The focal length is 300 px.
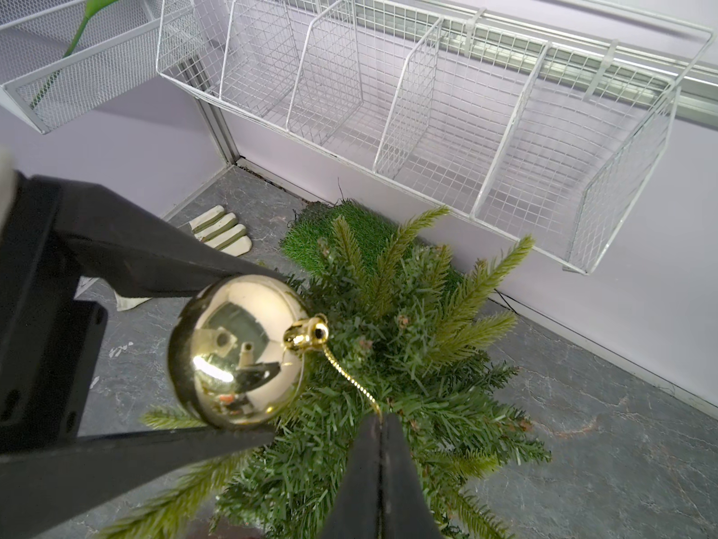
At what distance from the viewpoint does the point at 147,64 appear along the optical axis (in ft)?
1.456

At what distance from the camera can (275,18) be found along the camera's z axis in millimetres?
435

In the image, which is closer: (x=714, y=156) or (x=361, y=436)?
(x=361, y=436)

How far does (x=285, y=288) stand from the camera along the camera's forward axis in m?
0.122

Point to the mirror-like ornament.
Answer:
(233, 349)

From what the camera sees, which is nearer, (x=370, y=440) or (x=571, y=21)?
(x=370, y=440)

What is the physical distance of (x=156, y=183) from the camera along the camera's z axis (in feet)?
2.229

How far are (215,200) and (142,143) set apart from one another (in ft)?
0.532

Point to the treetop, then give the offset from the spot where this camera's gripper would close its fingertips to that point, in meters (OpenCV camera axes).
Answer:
(408,355), offset (0.020, -0.006, 0.062)

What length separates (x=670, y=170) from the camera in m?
0.293

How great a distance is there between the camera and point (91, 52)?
15.32 inches

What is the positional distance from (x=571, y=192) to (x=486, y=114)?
144mm

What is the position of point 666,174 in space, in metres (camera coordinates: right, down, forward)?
(0.326, -0.094, 0.297)

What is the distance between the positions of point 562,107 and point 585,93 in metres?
0.032

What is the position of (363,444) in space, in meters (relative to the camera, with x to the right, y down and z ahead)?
(0.002, 0.041, 0.078)

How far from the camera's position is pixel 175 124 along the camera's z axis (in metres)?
0.665

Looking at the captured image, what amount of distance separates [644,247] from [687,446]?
1.044ft

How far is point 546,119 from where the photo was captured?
32.6 cm

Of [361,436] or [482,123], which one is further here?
[482,123]
